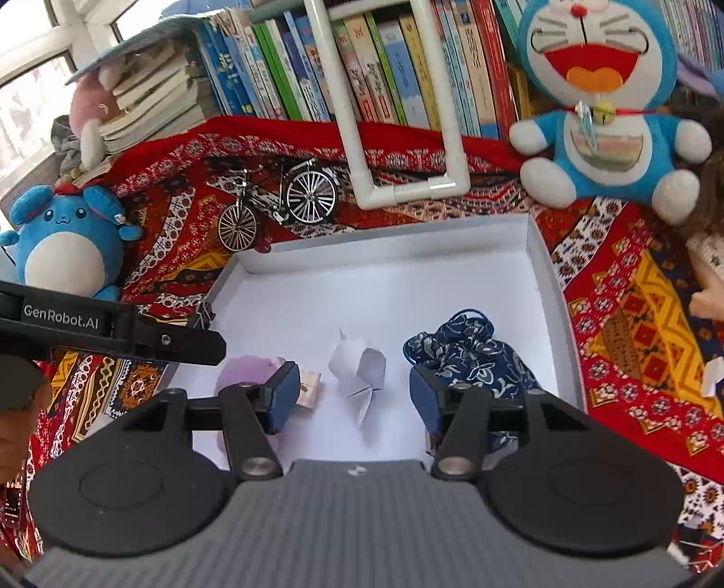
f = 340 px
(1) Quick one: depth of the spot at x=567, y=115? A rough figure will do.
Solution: Approximately 256 mm.
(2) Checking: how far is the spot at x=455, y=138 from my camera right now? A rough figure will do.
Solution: Approximately 321 mm.
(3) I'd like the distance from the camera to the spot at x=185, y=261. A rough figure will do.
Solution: Approximately 455 mm.
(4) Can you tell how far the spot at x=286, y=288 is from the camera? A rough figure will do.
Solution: Approximately 328 mm.
